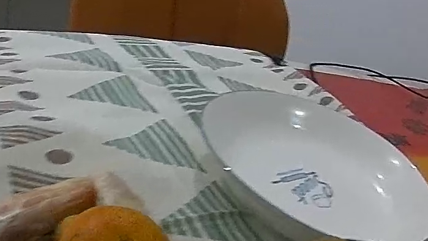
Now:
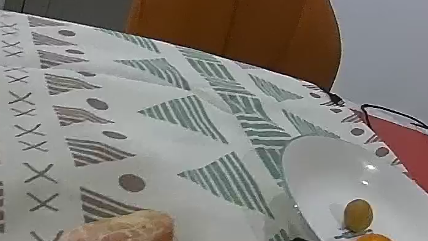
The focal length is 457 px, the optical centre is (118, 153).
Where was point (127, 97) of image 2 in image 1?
[57, 86]
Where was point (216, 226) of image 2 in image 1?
[143, 184]
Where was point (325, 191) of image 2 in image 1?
[258, 141]
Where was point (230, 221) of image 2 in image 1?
[158, 179]
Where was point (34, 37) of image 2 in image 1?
out of view
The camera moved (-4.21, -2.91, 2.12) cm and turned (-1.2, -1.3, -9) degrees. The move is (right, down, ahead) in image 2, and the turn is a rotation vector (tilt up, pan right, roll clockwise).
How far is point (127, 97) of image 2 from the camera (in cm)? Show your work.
In image 1: (57, 86)
Lens distortion: small
With the camera's turn undone = (57, 86) rotated by (1.2, 1.3, 9) degrees = (79, 68)
Shift in x = 79 − 127 = -48 px
Pixels from centre = 79 − 118 = -39 px
Depth = (focal length × move right − pixels from centre × move ahead) ÷ shift = (457 × (-4.21) − (-39) × 2.12) ÷ (-48) = (-1923.97 − (-82.68)) ÷ (-48) = -1841.29 ÷ (-48) = 38.4 cm
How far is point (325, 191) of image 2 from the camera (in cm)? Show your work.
In image 1: (258, 141)
Lens distortion: too large to triangulate
Depth by eye ≈ 34.9 cm
